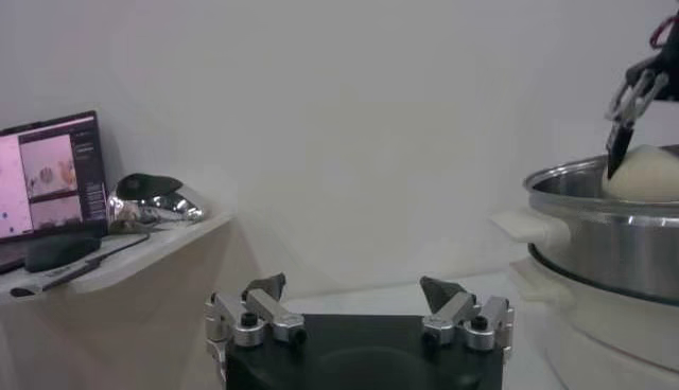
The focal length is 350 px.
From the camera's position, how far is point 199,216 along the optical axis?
0.68 meters

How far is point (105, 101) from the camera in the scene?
74.8 cm

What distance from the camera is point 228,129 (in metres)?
0.72

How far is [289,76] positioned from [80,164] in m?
0.49

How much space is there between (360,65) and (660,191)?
490 mm

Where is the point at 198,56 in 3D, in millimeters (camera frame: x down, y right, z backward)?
(-284, -289, -704)

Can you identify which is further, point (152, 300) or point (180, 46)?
point (152, 300)

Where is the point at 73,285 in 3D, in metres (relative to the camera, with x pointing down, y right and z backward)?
(0.102, -0.306, -0.396)

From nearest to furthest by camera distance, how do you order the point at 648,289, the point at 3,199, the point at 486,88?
1. the point at 648,289
2. the point at 486,88
3. the point at 3,199

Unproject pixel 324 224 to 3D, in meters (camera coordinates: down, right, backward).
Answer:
(0.057, -0.035, -0.722)

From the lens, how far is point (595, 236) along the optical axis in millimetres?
274

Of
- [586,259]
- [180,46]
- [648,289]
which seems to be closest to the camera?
[648,289]

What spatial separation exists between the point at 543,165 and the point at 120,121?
2.848ft

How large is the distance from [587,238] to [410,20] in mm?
510

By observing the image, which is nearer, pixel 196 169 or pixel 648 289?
pixel 648 289

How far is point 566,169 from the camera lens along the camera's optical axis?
43.0 centimetres

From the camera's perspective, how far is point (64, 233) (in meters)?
0.75

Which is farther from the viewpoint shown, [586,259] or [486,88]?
[486,88]

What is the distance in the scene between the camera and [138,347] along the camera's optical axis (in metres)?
0.83

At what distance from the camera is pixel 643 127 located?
60.3cm

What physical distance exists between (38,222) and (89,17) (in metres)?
0.46

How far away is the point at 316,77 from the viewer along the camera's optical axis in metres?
0.68

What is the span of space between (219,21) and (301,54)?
181 millimetres
